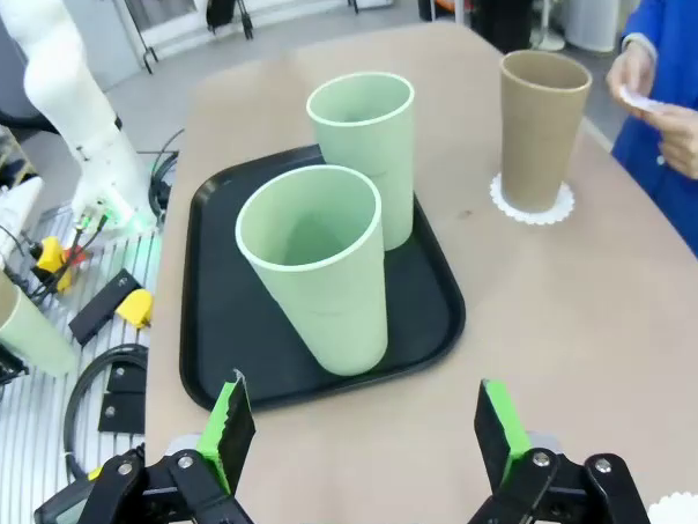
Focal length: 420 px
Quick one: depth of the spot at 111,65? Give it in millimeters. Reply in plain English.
The estimated depth of the spot at 111,65 from the camera is 3285 mm.
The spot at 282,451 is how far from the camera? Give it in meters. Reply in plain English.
The spot at 282,451 lies at roughly 0.310 m from the camera.
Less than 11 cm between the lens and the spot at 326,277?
no
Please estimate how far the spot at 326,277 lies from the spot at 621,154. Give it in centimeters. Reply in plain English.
The straight-line distance between the spot at 326,277 and the spot at 621,154 is 65.2 cm.
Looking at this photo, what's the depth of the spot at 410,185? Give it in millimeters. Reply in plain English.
The spot at 410,185 sits 372 mm from the camera.
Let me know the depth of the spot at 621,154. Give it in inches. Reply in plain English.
Seen from the camera, the spot at 621,154 lies at a depth of 24.0 in.
